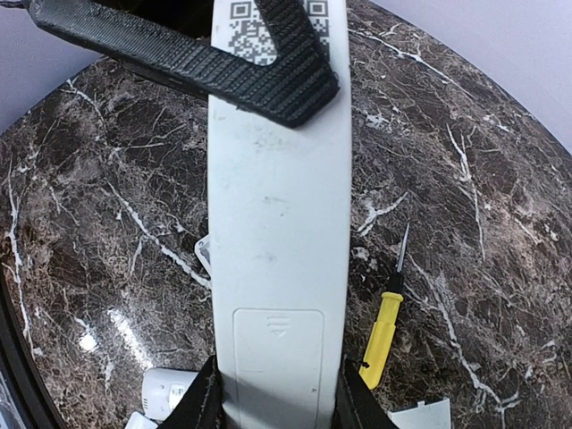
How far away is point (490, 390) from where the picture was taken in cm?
20.4

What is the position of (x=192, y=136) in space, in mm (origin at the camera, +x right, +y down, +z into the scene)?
(-94, -87, 322)

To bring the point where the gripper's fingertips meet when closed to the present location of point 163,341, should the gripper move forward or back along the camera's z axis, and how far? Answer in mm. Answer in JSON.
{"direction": "forward", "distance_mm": 142}

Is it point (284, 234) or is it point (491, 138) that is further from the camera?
point (491, 138)

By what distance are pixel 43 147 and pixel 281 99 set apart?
42.8 centimetres

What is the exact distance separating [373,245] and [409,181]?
83 mm

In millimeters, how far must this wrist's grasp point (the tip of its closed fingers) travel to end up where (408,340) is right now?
186

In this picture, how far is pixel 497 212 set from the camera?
27.6 cm

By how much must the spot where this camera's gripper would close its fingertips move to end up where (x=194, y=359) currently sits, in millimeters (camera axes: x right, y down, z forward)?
(-69, 68, 136)

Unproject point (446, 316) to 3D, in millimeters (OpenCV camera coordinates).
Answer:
(152, 92, 237)

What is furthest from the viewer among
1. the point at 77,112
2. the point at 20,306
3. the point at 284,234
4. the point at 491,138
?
the point at 77,112

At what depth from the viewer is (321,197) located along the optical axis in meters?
0.073

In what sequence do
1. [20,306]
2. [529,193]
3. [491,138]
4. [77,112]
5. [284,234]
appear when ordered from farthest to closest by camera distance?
1. [77,112]
2. [491,138]
3. [529,193]
4. [20,306]
5. [284,234]

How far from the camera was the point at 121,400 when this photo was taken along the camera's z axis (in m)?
0.072

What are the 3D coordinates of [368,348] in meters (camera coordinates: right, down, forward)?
(0.073, 0.106, 0.222)

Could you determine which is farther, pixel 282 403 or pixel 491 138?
pixel 491 138

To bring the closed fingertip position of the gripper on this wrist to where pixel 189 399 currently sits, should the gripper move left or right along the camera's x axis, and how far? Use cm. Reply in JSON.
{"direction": "left", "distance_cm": 2.1}

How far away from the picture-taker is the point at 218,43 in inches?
2.64

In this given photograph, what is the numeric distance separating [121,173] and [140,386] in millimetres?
275

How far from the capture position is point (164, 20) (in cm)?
9.4

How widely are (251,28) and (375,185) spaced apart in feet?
0.821

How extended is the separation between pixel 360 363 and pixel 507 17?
1.633 feet

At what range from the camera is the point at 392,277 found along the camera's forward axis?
24.3cm

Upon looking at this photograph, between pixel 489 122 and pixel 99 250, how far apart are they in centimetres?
49.0

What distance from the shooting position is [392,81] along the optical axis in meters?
0.355

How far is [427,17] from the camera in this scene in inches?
16.33

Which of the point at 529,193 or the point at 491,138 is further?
the point at 491,138
